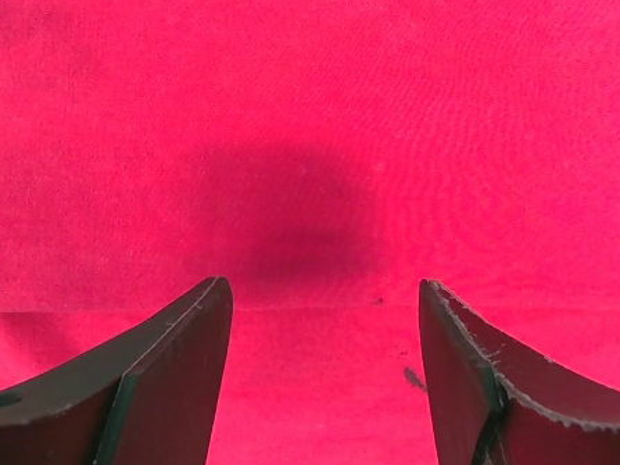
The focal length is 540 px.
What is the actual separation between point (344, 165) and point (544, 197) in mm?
70

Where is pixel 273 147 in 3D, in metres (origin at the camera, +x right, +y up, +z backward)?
(-0.011, 0.026, -0.164)

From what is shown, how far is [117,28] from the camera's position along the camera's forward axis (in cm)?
14.9

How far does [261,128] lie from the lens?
16.2 cm

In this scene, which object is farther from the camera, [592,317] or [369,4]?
[592,317]

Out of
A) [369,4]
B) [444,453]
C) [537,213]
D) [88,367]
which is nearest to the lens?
[88,367]

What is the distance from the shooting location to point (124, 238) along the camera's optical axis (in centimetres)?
17.1

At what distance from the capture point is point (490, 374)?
3.26 inches

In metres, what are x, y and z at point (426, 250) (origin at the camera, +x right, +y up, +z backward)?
(0.040, -0.006, -0.182)

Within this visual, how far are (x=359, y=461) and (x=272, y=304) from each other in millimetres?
78

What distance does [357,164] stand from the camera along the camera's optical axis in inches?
6.63

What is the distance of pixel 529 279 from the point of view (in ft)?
0.621

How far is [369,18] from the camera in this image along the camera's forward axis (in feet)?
0.501

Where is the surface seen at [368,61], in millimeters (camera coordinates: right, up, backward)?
(17, 51, -157)

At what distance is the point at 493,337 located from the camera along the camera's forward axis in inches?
3.89

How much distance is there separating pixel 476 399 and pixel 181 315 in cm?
6.2

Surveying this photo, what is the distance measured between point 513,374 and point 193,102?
0.116m

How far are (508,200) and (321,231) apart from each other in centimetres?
6.4

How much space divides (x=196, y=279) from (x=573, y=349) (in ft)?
0.471

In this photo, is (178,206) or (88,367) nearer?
(88,367)

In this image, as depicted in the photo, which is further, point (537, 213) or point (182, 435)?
point (537, 213)

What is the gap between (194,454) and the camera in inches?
4.64

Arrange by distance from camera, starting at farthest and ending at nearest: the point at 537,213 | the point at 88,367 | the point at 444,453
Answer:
the point at 537,213, the point at 444,453, the point at 88,367
